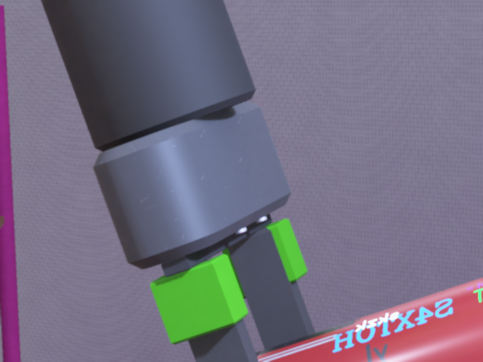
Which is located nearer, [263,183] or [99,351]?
[263,183]

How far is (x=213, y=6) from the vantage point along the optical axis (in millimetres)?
902

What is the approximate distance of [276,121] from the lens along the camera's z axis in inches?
192.44

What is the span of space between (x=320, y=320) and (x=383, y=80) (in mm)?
581

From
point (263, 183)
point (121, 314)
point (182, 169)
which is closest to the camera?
point (182, 169)

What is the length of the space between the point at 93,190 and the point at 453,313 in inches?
176.99

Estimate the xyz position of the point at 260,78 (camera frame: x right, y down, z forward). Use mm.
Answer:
(43, -231, 4908)

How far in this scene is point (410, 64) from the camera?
459.6 centimetres

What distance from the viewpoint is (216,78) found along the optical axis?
89.2 centimetres

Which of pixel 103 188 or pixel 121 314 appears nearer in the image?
pixel 103 188

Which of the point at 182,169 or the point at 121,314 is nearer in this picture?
the point at 182,169

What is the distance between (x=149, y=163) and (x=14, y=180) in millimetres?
4741

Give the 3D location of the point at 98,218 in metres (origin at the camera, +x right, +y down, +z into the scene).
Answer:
(-0.352, 0.092, 5.347)

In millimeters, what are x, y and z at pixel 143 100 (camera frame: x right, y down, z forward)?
(-40, -33, 886)

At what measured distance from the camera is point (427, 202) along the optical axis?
460.4 centimetres

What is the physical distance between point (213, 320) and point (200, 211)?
0.146 feet

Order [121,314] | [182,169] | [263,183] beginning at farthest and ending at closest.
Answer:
[121,314] > [263,183] > [182,169]

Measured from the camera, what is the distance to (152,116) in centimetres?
88.5

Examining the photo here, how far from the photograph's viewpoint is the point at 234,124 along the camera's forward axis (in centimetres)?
92.6

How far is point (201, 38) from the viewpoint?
89.1 cm

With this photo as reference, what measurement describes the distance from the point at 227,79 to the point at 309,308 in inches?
157.51

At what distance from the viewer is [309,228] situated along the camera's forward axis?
485.3cm

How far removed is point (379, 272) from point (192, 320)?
152.51 inches
